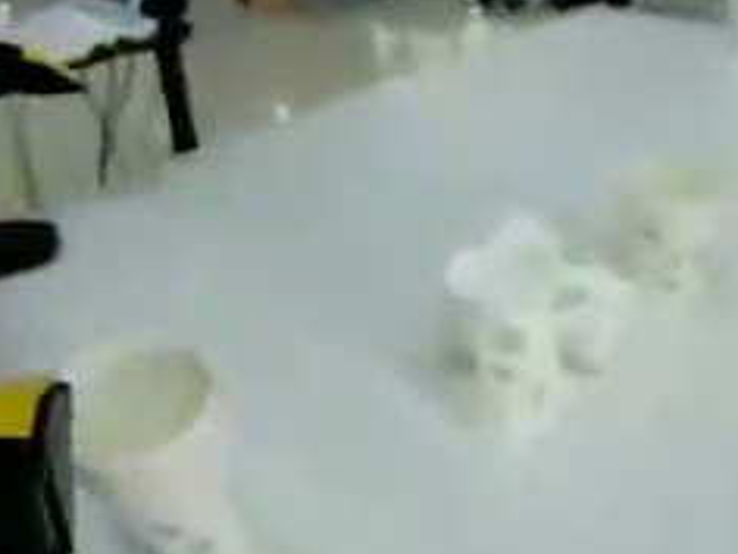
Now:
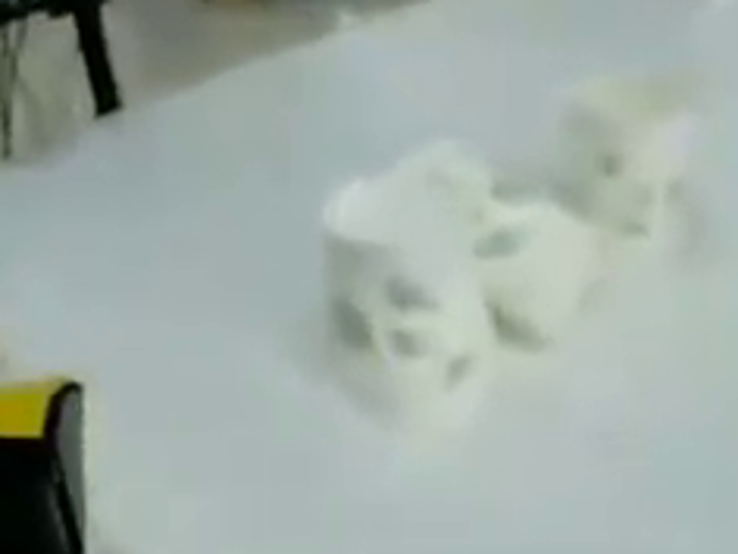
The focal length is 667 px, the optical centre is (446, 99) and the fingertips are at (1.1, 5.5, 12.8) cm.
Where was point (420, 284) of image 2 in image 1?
[515, 331]
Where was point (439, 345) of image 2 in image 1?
[524, 374]
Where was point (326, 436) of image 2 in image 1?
[429, 445]
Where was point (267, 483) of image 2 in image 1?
[392, 477]
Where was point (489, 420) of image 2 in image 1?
[560, 437]
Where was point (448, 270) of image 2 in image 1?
[532, 318]
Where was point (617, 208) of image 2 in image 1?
[656, 268]
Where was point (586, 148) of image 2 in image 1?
[631, 216]
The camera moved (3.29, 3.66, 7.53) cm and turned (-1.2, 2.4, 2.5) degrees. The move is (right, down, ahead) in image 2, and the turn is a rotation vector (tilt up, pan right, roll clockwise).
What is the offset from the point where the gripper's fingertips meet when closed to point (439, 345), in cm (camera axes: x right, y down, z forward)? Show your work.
Match in image 1: (524, 374)
Lens distortion: too large to triangulate
Depth ≈ 23.0 cm
Right of the camera ≈ -0.2 cm
Down from the camera ≈ 8.9 cm
Offset = (right, down, depth) - fingertips = (-0.2, 8.9, 23.0) - (1.1, 5.5, 12.8) = (-1.3, 3.4, 10.2) cm
Between the fingers? no
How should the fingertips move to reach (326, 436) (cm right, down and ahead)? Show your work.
Match in image 1: (429, 445)
Lens distortion: too large to triangulate
Depth ≈ 21.8 cm
Right of the camera ≈ -4.4 cm
Down from the camera ≈ 12.3 cm
Offset = (right, down, depth) - fingertips = (-4.4, 12.3, 21.8) - (1.1, 5.5, 12.8) = (-5.5, 6.8, 9.0) cm
Between the fingers? no
